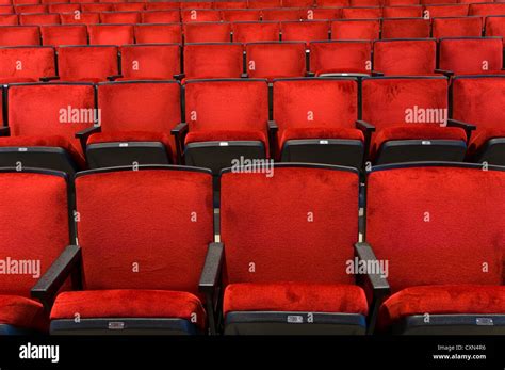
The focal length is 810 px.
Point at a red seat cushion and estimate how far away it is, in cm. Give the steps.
Pixel: (129, 305)
Opposite edges: (54, 303), (202, 306)
Size in the image = √((202 − 54)² + (306 − 303)²) = 148 px
Real size ≈ 47.0 cm
Depth = focal length × real size / size in the image = 810 × 47.0 / 148 = 257.2 cm
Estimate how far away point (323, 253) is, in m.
3.034
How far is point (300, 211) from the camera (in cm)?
300.9
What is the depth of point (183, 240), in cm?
303.2
